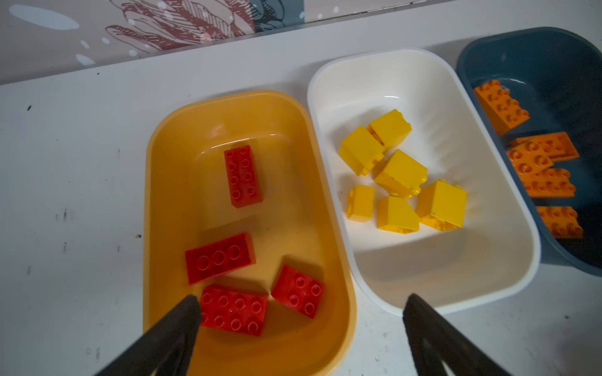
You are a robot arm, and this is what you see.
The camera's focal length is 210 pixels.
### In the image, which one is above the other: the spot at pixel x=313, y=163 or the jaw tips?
the spot at pixel x=313, y=163

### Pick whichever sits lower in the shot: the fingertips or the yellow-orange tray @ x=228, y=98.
the fingertips

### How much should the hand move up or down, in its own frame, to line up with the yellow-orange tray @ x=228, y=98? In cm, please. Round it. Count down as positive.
-6

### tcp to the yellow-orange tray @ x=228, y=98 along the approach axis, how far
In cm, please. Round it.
18

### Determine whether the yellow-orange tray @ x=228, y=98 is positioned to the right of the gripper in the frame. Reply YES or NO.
NO

